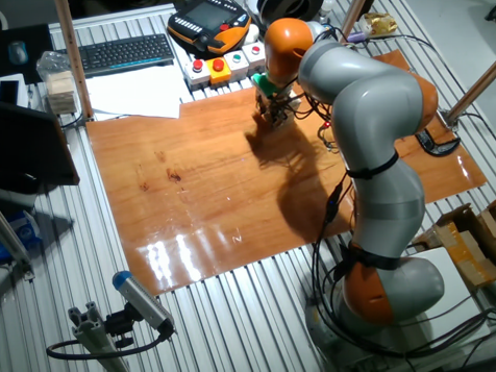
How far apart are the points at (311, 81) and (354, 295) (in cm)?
47.5
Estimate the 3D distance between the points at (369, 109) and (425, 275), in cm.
37.8
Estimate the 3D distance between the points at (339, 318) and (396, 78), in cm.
58.8
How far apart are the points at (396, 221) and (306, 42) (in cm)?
51.7
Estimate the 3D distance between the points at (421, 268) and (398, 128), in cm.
31.0
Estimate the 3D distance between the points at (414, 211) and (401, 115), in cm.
19.3
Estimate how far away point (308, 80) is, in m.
1.079
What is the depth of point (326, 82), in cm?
103.7
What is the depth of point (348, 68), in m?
1.016
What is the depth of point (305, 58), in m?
1.089
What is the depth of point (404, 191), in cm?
92.1
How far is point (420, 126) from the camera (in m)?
0.924
